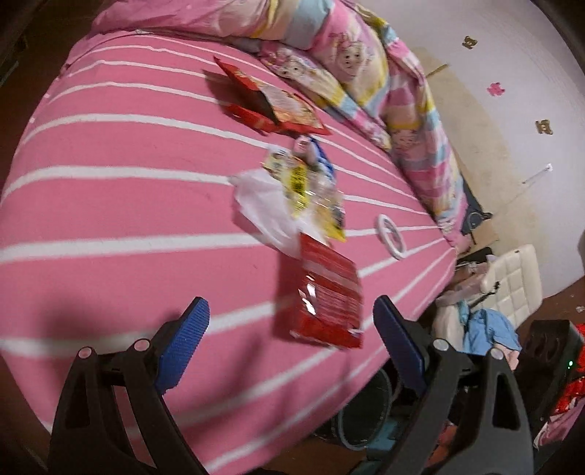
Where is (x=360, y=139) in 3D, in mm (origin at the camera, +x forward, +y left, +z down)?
(601, -207, -294)

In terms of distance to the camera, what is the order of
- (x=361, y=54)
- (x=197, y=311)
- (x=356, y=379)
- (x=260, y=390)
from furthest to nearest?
(x=361, y=54), (x=356, y=379), (x=260, y=390), (x=197, y=311)

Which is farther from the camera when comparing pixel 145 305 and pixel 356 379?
pixel 356 379

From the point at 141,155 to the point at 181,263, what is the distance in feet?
0.345

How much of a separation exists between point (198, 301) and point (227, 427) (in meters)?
0.114

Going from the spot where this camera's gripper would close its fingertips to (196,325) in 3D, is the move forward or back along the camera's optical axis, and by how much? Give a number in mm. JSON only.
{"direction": "back", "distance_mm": 29}

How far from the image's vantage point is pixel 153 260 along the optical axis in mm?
138

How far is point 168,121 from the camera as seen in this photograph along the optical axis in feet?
0.617

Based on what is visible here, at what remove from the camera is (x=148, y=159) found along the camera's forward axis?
0.530 feet

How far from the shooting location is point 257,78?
35.7 cm

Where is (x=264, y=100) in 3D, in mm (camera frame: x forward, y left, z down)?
(249, 34, -177)

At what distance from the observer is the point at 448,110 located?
1.329 meters

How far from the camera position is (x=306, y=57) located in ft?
1.320

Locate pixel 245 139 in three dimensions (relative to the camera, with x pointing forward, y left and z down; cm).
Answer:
(26.0, 5.6, -12.5)

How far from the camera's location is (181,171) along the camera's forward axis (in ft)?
0.597

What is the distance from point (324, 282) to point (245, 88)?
0.257m

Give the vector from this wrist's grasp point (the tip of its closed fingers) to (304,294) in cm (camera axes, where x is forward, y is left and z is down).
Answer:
(5.0, -1.2, 1.1)

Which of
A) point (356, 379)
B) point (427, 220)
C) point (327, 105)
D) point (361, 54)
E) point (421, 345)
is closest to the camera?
point (421, 345)

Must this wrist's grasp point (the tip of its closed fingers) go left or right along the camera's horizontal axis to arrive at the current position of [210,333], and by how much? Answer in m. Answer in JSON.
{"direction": "left", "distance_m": 0.058}

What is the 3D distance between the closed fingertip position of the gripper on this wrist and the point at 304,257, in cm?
7.2

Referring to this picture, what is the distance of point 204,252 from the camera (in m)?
0.170

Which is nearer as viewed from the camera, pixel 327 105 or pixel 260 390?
pixel 260 390

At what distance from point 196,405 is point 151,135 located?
0.234 meters

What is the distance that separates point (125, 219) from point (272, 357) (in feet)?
0.533

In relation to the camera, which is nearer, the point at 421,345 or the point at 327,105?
the point at 421,345

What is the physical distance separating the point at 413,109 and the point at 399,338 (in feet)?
2.484

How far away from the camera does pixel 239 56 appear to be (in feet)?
1.177
